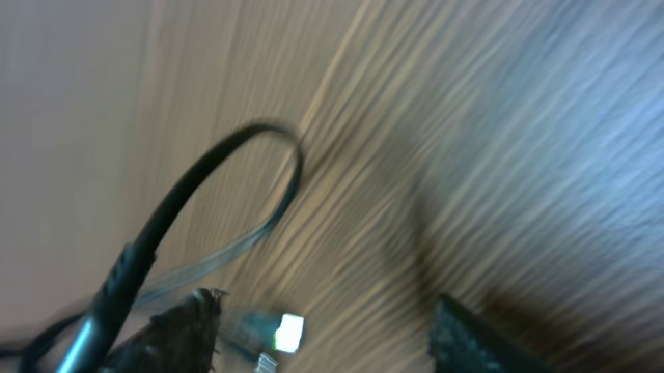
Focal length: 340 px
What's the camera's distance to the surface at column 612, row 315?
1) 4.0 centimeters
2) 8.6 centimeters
2

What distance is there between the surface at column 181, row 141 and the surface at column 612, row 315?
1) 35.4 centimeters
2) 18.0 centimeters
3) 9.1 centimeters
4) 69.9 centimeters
1

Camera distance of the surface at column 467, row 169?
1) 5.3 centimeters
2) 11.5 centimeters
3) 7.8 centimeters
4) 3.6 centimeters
2

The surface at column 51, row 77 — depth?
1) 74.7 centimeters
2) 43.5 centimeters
2

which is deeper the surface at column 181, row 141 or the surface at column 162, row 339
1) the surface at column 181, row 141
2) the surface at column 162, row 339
1

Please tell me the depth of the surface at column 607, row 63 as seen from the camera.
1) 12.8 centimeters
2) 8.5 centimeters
2

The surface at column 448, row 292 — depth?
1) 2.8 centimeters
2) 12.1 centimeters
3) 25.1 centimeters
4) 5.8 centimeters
2

